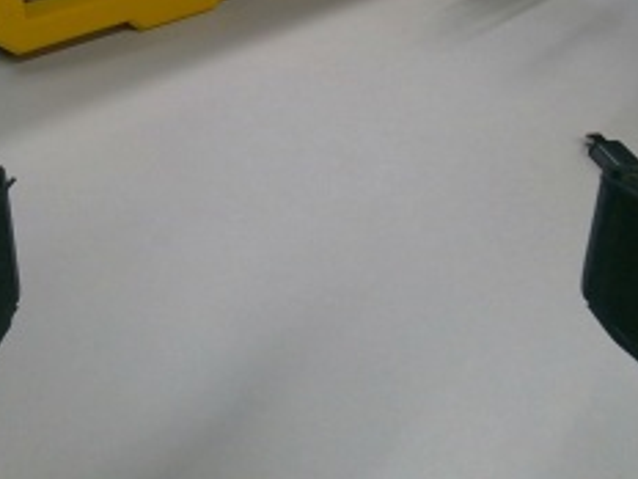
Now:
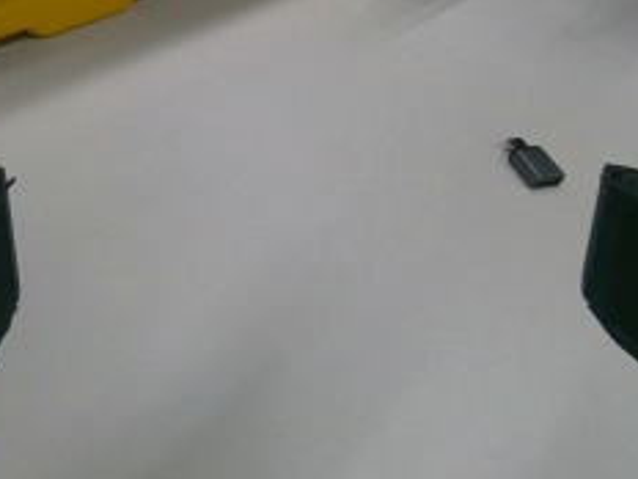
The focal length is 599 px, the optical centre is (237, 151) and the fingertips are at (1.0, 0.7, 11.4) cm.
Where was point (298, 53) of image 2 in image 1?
[378, 52]
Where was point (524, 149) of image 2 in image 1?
[604, 144]
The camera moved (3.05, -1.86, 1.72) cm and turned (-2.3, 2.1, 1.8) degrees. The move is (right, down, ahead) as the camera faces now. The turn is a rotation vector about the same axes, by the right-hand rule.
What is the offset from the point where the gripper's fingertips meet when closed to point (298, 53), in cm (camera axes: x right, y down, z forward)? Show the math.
In image 1: (378, 52)
Lens distortion: small
Without the rotation = (378, 52) rotated by (2.3, -2.1, -1.8) degrees = (352, 24)
Disparity in x = 352 - 298 = 54 px
Pixels from centre = 352 - 237 = 115 px
Depth = (focal length × move right - pixels from centre × move ahead) / disparity = (599 × 3.05 - 115 × 1.72) / 54 = (1826.95 - 197.8) / 54 = 1629.15 / 54 = 30.2 cm
Right of the camera = (x - centre x) × depth / focal length = (298 - 237) × 30.2 / 599 = 3.1 cm
Down from the camera = (y - centre y) × depth / focal length = (53 - 151) × 30.2 / 599 = -4.9 cm
Offset = (right, down, depth) - fingertips = (3.1, -4.9, 30.2) - (1.0, 0.7, 11.4) = (2.1, -5.6, 18.8) cm
If I closed now, would that point be between the fingertips? no
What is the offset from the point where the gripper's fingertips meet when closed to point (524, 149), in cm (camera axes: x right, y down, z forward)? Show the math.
In image 1: (604, 144)
Lens distortion: small
Without the rotation = (604, 144) rotated by (2.3, -2.1, -1.8) degrees = (574, 109)
Disparity in x = 574 - 524 = 50 px
Pixels from centre = 574 - 237 = 337 px
Depth = (focal length × move right - pixels from centre × move ahead) / disparity = (599 × 3.05 - 337 × 1.72) / 50 = (1826.95 - 579.64) / 50 = 1247.31 / 50 = 24.9 cm
Right of the camera = (x - centre x) × depth / focal length = (524 - 237) × 24.9 / 599 = 11.9 cm
Down from the camera = (y - centre y) × depth / focal length = (149 - 151) × 24.9 / 599 = -0.1 cm
Offset = (right, down, depth) - fingertips = (11.9, -0.1, 24.9) - (1.0, 0.7, 11.4) = (10.9, -0.8, 13.5) cm
If I closed now, would that point be between the fingertips? no
